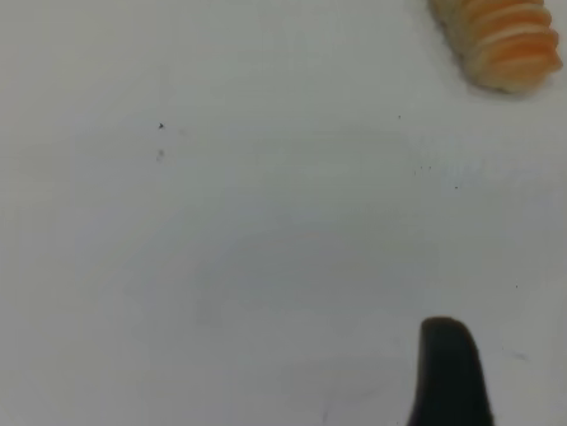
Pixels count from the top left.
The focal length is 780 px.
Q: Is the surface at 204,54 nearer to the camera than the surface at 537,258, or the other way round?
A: the surface at 537,258
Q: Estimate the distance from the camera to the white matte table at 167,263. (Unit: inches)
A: 18.1in
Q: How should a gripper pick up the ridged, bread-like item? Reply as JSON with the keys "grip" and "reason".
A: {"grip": "close gently around its sides with light force", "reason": "it may be soft and could get squashed"}
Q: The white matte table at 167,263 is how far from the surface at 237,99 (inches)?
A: 4.7in
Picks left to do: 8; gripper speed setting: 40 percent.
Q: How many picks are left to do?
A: 8 picks
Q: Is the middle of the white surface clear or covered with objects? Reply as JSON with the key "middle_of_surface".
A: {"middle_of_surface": "clear"}
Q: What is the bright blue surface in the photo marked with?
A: The surface is white or pale grey rather than bright blue, and it has a few small dark specks on it.
